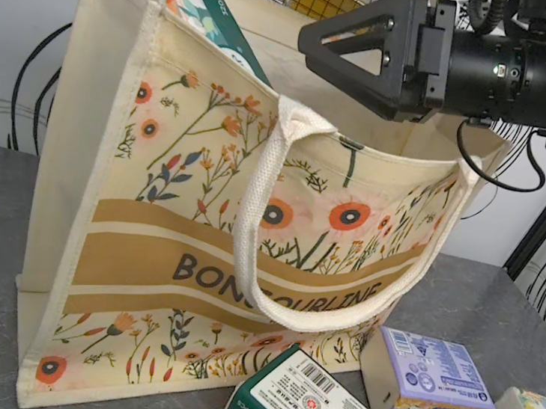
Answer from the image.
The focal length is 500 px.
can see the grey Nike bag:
no
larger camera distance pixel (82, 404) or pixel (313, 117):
pixel (82, 404)
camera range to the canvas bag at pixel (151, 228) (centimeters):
39
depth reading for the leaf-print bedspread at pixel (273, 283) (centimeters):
not in frame
